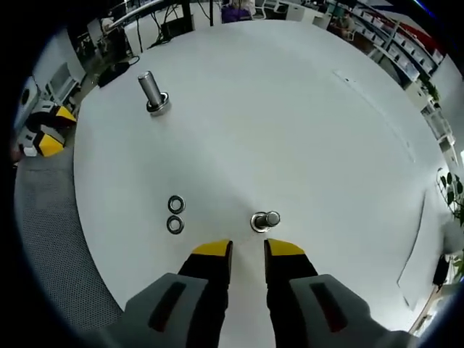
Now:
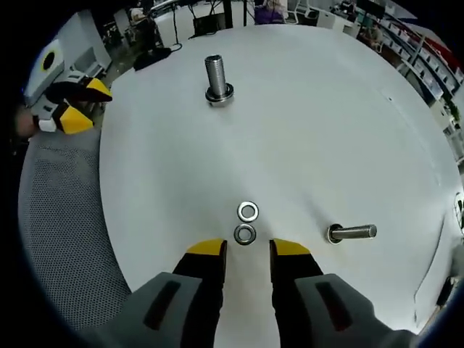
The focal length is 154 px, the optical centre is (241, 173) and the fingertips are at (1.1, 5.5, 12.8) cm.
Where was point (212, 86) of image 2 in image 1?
[149, 98]
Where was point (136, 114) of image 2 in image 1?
[98, 130]
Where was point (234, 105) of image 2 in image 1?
[172, 111]
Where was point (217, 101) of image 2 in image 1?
[156, 110]
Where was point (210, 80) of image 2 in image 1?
[146, 93]
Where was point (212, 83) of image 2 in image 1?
[148, 95]
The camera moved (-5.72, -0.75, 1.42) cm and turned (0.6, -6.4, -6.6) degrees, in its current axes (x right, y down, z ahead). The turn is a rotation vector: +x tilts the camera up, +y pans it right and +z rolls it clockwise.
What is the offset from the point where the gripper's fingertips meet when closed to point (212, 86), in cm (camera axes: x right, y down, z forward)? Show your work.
Match in image 1: (149, 98)
Lens distortion: too large to triangulate
Depth ~ 16.0 cm
Right of the camera ~ -3.4 cm
Down from the camera ~ -10.4 cm
Offset = (right, down, depth) - fingertips = (-3.4, -10.4, 16.0) - (1.1, 5.5, 12.8) = (-4.5, -15.9, 3.2) cm
If I closed now, would that point be between the fingertips? no
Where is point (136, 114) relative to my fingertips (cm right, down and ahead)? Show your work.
Match in image 1: (98, 130)
Lens distortion: too large to triangulate
Depth ~ 19.6 cm
Right of the camera ~ -17.3 cm
Down from the camera ~ -9.8 cm
Offset = (right, down, depth) - fingertips = (-17.3, -9.8, 19.6) - (1.1, 5.5, 12.8) = (-18.4, -15.3, 6.8) cm
If I closed now, would that point be between the fingertips? no
